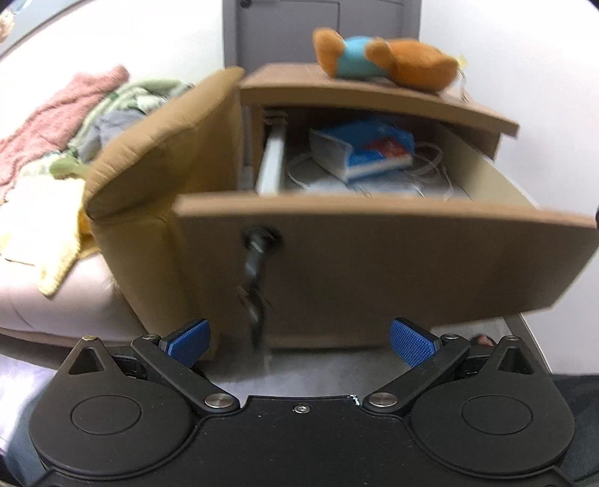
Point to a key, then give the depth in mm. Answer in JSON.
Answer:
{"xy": [257, 262], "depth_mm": 140}

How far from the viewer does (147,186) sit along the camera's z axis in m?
0.251

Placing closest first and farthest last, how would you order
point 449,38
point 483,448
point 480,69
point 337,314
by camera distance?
point 483,448 < point 337,314 < point 480,69 < point 449,38

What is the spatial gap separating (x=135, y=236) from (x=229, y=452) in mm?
302

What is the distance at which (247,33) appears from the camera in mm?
971

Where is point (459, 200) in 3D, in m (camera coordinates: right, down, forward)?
(0.095, -0.030, 0.151)

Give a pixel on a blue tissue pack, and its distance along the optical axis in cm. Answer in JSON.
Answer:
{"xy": [363, 151], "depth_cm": 36.7}

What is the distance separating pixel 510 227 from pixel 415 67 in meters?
0.247

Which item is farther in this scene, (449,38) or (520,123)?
(449,38)

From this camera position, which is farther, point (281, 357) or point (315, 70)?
point (281, 357)

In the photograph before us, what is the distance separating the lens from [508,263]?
17.1 cm

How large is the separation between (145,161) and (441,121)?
488 mm

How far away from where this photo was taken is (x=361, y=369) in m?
0.634

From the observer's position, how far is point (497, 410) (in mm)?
46

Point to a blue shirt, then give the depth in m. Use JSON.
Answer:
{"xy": [357, 57], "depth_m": 0.286}

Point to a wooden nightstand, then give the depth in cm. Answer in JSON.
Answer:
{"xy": [374, 95], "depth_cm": 27.8}

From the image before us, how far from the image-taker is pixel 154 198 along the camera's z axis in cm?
27.0

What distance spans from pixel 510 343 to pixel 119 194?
1.077 ft

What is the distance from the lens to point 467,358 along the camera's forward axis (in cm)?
8.2

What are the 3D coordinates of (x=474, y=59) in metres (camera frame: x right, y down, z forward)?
(0.606, -0.680, 0.679)

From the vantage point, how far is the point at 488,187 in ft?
1.066
